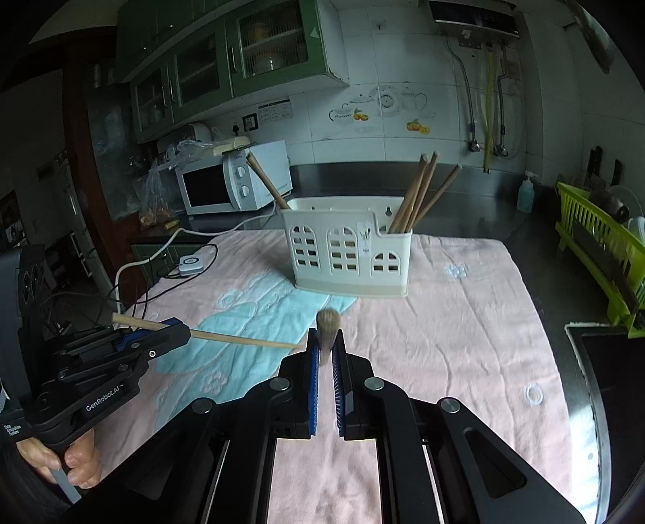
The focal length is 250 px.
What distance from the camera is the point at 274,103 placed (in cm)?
96.6

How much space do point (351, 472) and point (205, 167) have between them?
3.461ft

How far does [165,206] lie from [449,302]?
129.2cm

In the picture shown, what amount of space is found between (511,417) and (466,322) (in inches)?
6.23

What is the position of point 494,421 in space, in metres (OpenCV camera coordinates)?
(0.183, 0.156, 0.180)

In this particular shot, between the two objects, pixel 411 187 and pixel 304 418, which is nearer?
pixel 304 418

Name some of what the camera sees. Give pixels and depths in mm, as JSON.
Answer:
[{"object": "towel", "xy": [444, 343], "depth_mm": 287}]

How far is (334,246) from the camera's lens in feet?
1.19

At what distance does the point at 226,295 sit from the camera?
44.4cm

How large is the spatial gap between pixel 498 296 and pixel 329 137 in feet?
3.16

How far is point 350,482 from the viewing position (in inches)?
6.54

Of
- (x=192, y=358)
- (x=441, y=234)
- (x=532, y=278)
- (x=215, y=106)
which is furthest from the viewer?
(x=215, y=106)

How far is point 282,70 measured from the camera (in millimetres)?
609

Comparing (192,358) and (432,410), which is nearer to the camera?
(432,410)

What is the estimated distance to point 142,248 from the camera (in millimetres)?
1020

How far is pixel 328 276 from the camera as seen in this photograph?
396 millimetres

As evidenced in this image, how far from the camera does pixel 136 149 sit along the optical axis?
1058mm

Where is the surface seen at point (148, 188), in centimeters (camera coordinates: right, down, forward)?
(-92.5, -45.9, 103.1)
